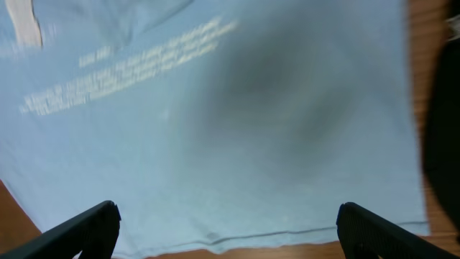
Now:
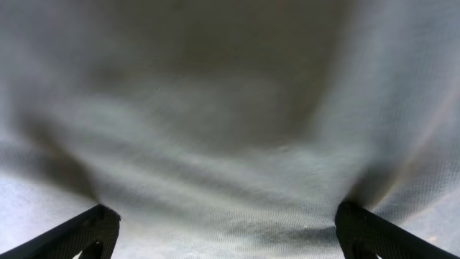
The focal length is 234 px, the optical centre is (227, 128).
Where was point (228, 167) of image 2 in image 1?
[223, 178]
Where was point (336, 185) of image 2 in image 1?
[256, 189]
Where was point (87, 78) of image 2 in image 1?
[192, 150]
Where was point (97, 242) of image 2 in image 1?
on the gripper
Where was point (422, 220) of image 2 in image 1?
[289, 208]
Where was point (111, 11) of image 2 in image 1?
[202, 139]
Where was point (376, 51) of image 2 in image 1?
[258, 153]
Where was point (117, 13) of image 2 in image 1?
[203, 139]
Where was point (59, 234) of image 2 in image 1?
on the gripper
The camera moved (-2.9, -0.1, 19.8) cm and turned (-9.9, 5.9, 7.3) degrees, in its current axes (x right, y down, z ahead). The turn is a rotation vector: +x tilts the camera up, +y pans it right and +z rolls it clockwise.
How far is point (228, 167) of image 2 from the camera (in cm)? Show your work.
In image 1: (223, 178)
Lens distortion: small
Without the rotation = (223, 178) rotated by (9.9, -5.9, -7.3) degrees = (203, 139)
Disparity in y = 139 - 167 = -28 px
Pixels from centre = 139 - 128 = 11 px
Depth = (focal length × move down - pixels from centre × move ahead) / disparity = (234 × (-0.1) - 11 × 19.8) / (-28) = (-23.4 - 217.8) / (-28) = -241.2 / (-28) = 8.6 cm
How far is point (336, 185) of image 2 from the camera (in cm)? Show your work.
In image 1: (256, 189)
Lens distortion: small
Without the rotation = (256, 189) rotated by (9.9, -5.9, -7.3) degrees = (236, 145)
Disparity in x = 236 - 336 = -100 px
Pixels from centre = 236 - 227 = 9 px
Depth = (focal length × move right - pixels from centre × move ahead) / disparity = (234 × (-2.9) - 9 × 19.8) / (-100) = (-678.6 - 178.2) / (-100) = -856.8 / (-100) = 8.6 cm
